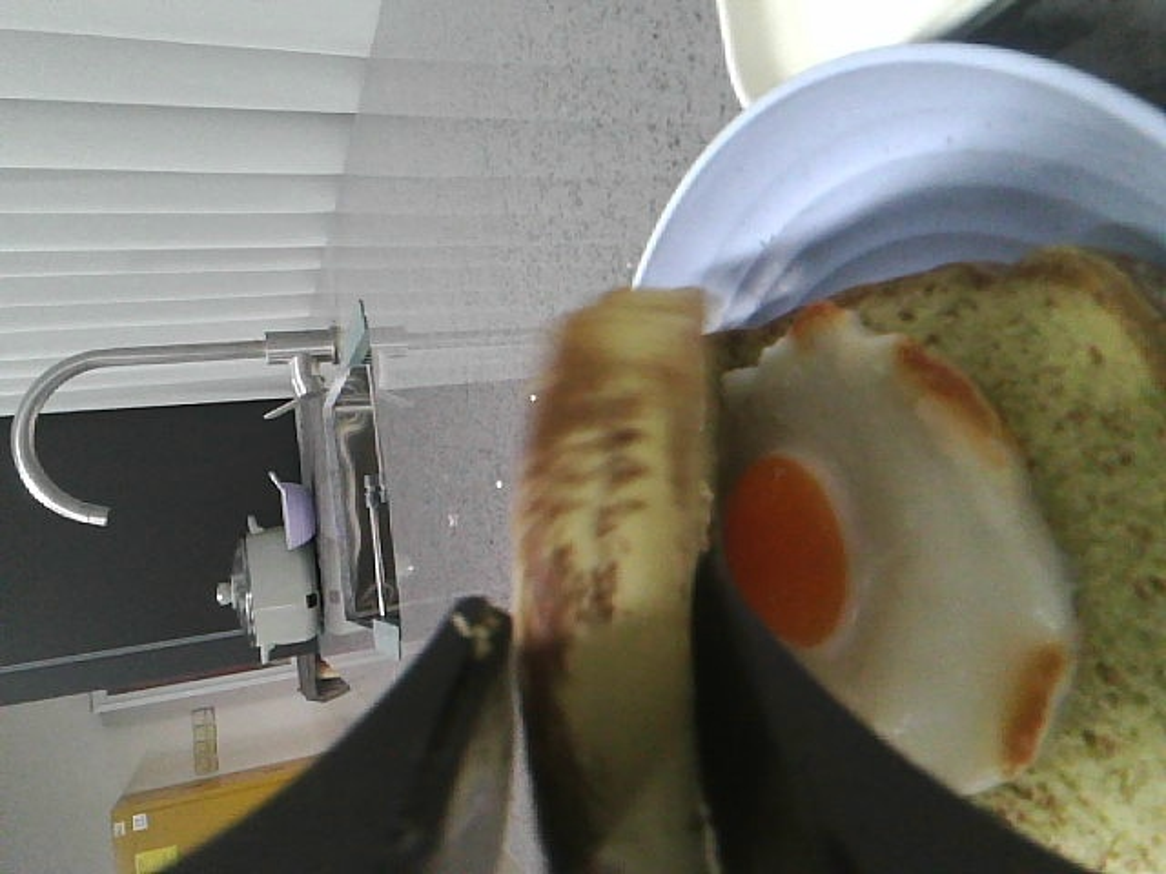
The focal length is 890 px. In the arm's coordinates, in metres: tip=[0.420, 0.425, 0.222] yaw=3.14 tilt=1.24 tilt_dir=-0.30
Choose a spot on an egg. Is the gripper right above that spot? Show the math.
Egg: pixel (873, 545)
Spot straight below the gripper: (969, 610)
Offset right in the image ≈ -0.021 m
Offset up in the image ≈ 0.005 m
Image right, in the arm's axes = (cos(yaw), sin(yaw)) = (cos(3.14), sin(3.14)) = (-1.000, 0.002)
Image up, in the arm's axes = (-sin(yaw), cos(yaw)) = (-0.002, -1.000)
Move = offset right · image right + offset up · image up = -0.021 · (-1.000, 0.002) + 0.005 · (-0.002, -1.000) = (0.021, -0.005) m
Goal = tip + move = (0.420, 0.425) + (0.021, -0.005) = (0.441, 0.420) m
Distance to move = √(0.021² + (-0.005)²) = 0.022 m
Lined up (within 0.02 m)? 0.022 ≥ 0.02, so no
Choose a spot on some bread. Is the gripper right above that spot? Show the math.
Bread: pixel (613, 530)
Spot straight below the gripper: (969, 610)
Offset right in the image ≈ 0.009 m, after correcting for the viewing angle (in raw pixels, the point is left of the landing spot)
Offset up in the image ≈ 0.019 m
Image right, in the arm's axes = (cos(yaw), sin(yaw)) = (cos(3.14), sin(3.14)) = (-1.000, 0.002)
Image up, in the arm's axes = (-sin(yaw), cos(yaw)) = (-0.002, -1.000)
Move = offset right · image right + offset up · image up = 0.009 · (-1.000, 0.002) + 0.019 · (-0.002, -1.000) = (-0.009, -0.019) m
Goal = tip + move = (0.420, 0.425) + (-0.009, -0.019) = (0.411, 0.406) m
Distance to move = √((-0.009)² + (-0.019)²) = 0.021 m
Lined up (within 0.02 m)? 0.021 ≥ 0.02, so no
